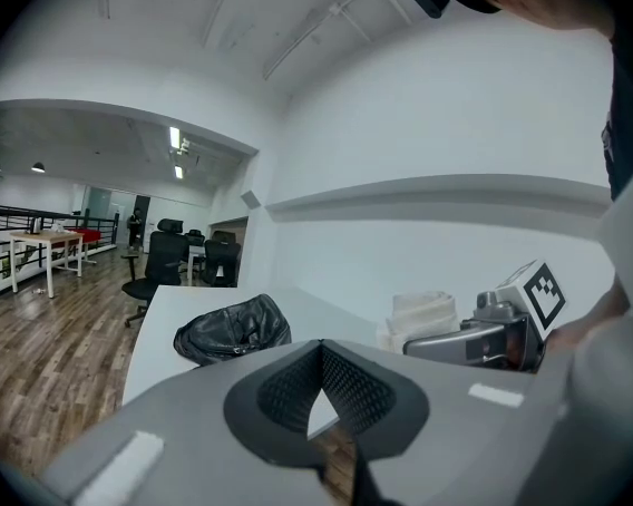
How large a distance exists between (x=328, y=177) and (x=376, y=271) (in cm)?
67.7

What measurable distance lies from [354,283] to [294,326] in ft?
1.56

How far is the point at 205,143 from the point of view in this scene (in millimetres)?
2952

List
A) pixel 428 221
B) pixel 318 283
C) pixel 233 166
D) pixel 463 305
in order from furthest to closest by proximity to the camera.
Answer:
pixel 233 166 → pixel 318 283 → pixel 428 221 → pixel 463 305

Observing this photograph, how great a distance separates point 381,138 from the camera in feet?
2.62

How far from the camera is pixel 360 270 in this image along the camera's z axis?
985 millimetres

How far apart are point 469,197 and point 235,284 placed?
2.82 m

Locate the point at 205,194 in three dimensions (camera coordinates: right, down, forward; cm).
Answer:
(-377.0, -202.0, 504.5)

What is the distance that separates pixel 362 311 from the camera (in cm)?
93.7

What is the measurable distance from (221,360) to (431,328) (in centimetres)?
43.1

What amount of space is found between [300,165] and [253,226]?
885 millimetres

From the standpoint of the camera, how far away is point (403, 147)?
69.5 centimetres

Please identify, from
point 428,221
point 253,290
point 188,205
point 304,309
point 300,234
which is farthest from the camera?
point 188,205

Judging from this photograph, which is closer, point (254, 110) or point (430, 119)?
point (430, 119)

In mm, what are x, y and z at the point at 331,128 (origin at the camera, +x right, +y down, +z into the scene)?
(110, -958, 1135)

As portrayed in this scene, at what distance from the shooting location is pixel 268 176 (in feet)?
5.79

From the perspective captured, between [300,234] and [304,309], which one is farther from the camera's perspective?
[300,234]

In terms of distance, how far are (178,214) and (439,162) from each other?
251.11 inches

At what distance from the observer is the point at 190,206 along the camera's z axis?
475.5 centimetres

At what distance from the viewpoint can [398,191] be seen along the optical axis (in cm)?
82.9

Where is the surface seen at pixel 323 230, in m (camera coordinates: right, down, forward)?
(0.054, -0.173, 1.263)

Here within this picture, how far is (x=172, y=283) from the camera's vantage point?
1.54 m

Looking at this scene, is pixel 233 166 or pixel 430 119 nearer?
pixel 430 119
